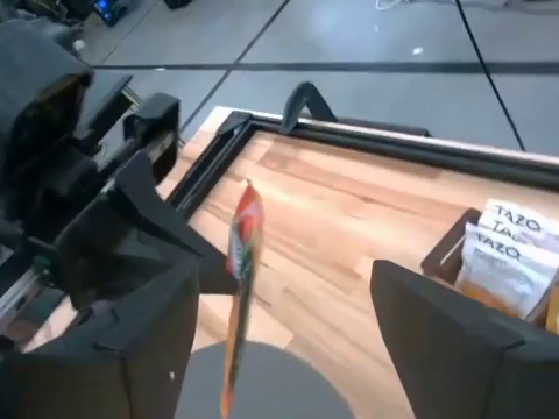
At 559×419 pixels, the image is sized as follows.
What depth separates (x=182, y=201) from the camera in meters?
0.678

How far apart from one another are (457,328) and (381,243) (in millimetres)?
375

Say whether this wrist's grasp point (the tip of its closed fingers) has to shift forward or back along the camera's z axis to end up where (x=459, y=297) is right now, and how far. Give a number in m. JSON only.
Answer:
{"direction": "back", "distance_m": 0.026}

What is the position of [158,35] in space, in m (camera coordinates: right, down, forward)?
(-1.440, -2.077, 4.400)

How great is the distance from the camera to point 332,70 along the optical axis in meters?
2.169

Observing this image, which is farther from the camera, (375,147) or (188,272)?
(375,147)

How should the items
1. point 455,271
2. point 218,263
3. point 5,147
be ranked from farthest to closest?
point 455,271 > point 218,263 > point 5,147

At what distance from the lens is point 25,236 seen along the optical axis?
0.149 metres

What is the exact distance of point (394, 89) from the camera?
1811 millimetres

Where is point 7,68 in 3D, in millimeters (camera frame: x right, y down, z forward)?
(-100, -52, 131)

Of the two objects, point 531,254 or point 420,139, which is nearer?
point 531,254

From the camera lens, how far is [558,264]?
27.7 centimetres

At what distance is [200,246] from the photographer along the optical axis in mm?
179

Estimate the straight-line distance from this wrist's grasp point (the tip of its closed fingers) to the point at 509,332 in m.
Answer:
0.056

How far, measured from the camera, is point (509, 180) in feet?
1.320

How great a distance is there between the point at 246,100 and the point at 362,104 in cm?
90.6

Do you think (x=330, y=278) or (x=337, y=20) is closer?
(x=330, y=278)

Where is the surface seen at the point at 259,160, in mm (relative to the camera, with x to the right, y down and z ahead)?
(-36, -84, 645)

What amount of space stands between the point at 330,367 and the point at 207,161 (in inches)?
17.50

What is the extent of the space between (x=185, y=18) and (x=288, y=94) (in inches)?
104.83

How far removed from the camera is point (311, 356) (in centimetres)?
40.3

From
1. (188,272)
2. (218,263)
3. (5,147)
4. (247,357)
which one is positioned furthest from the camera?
(247,357)

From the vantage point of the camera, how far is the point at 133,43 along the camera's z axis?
4837mm

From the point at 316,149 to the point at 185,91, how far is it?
9.052ft

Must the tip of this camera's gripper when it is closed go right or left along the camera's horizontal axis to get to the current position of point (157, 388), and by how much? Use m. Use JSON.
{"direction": "left", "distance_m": 0.026}

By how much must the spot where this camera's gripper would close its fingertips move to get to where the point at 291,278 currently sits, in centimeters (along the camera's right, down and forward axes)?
(1.2, 6.7, 36.5)

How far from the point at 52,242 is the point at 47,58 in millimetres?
73
